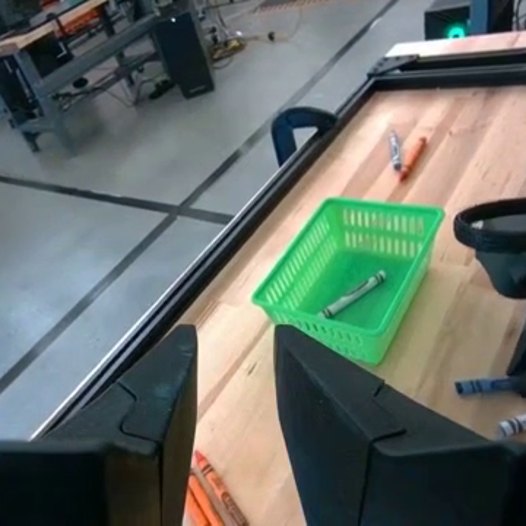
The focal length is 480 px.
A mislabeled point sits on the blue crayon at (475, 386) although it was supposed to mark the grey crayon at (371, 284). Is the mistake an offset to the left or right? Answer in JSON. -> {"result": "right"}
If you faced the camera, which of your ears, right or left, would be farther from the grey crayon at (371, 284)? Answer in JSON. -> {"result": "right"}
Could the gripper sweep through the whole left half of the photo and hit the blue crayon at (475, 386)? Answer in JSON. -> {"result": "no"}
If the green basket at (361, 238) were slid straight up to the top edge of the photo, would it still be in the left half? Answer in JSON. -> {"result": "no"}
